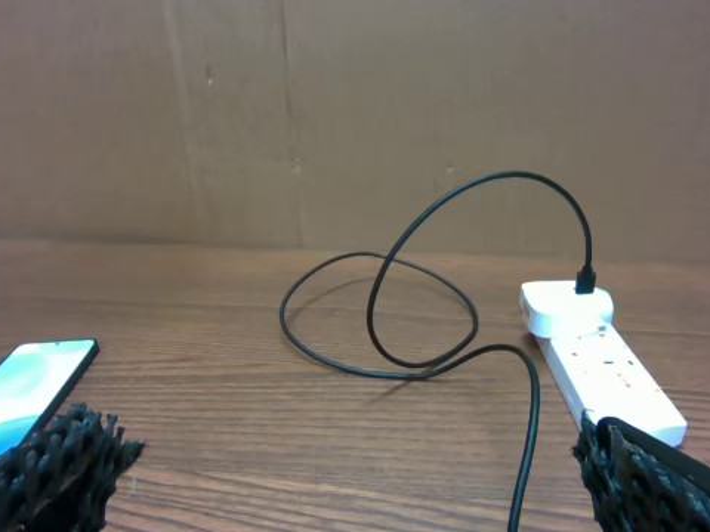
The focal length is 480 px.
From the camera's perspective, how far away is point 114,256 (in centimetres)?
65.4

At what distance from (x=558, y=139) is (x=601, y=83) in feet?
0.230

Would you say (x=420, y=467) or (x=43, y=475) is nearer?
(x=43, y=475)

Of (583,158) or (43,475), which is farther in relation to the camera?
(583,158)

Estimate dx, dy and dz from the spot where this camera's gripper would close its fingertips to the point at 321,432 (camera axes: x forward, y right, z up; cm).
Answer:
(25.3, -2.4, -8.6)

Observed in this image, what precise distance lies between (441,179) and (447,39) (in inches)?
6.17

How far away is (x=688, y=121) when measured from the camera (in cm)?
51.1

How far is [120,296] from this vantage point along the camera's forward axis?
546mm

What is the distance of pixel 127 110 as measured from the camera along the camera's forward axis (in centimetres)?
62.0

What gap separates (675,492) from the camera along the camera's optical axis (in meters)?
0.071

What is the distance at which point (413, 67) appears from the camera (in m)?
0.538

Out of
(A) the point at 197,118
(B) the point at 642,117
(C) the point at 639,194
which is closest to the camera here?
(B) the point at 642,117

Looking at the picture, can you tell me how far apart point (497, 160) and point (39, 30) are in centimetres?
59.1

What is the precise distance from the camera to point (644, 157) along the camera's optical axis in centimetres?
53.4

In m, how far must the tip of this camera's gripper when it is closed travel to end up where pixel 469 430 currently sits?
0.276

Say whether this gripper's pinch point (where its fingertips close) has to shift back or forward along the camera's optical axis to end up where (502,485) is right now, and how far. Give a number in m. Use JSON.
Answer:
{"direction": "forward", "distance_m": 0.207}

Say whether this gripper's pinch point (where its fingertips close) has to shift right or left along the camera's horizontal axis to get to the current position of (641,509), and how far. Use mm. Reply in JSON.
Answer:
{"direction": "right", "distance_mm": 48}

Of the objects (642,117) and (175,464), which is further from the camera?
(642,117)

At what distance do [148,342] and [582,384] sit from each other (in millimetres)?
382

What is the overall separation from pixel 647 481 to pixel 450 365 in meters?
0.336

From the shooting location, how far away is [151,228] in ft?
2.261

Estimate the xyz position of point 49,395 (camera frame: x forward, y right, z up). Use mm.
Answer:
(381, -243, -103)

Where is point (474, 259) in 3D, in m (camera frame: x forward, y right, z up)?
(0.604, 0.150, 0.009)

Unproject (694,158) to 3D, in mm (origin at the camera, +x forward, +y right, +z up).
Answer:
(526, 378, 119)

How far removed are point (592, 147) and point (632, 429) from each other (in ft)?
1.740

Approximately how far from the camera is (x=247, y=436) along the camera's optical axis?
346mm

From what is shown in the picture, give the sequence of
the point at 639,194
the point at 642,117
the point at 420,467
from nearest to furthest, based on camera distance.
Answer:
the point at 420,467 < the point at 642,117 < the point at 639,194
